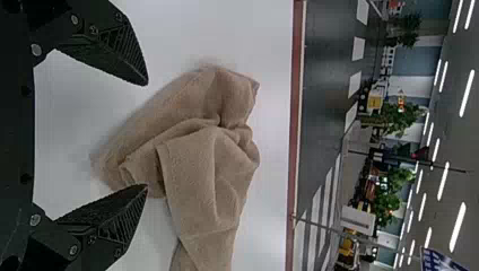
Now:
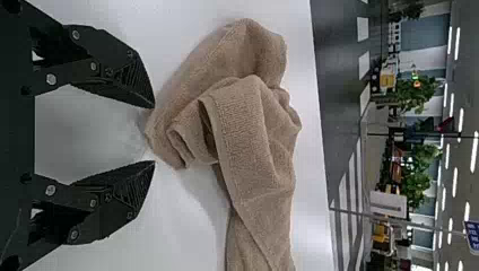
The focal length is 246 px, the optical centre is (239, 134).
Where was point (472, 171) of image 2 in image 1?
[439, 199]
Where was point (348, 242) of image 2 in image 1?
[314, 252]
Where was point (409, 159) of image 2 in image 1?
[384, 180]
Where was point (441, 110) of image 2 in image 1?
[420, 137]
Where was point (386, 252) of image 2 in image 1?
[350, 265]
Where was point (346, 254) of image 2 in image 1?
[311, 263]
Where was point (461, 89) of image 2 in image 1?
[440, 121]
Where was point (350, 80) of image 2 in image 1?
[339, 97]
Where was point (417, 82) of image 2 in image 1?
[401, 108]
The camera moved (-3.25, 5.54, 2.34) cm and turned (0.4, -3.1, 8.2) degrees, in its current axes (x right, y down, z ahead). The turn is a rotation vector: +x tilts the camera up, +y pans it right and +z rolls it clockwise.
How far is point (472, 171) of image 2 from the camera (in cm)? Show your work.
Same point in image 1: (439, 199)
Lens distortion: small
Without the rotation = (439, 199) rotated by (-0.4, 3.1, -8.2) degrees = (470, 172)
Shift in x = 470 − 472 = -2 px, too small to triangulate
Depth by eye ≈ 715.8 cm
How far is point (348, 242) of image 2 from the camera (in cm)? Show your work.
Same point in image 1: (314, 252)
Lens distortion: small
Without the rotation = (314, 252) rotated by (-0.4, 3.1, -8.2) degrees = (346, 243)
Shift in x = 346 − 348 = -2 px, too small to triangulate
Depth by eye ≈ 531.8 cm
